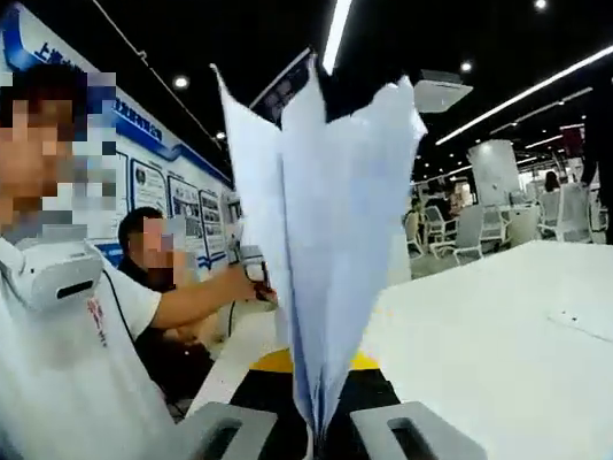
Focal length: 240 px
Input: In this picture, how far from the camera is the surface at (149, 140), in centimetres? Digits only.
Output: 207
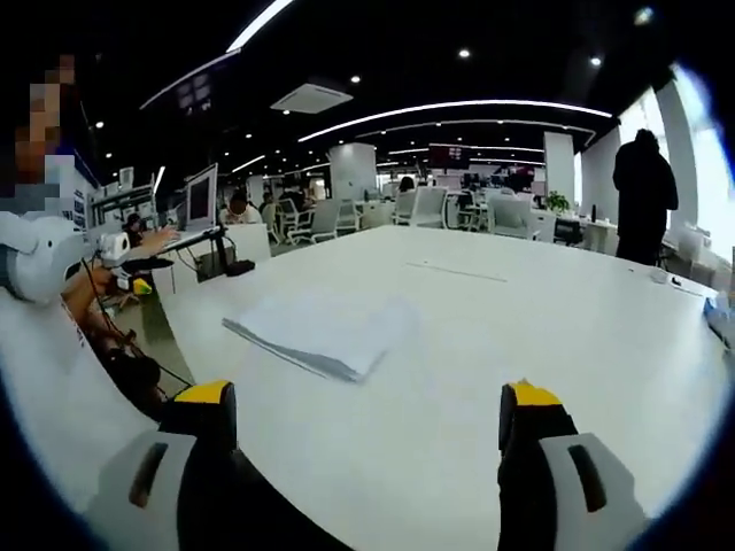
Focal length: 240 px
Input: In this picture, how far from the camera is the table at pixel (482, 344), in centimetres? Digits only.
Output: 30
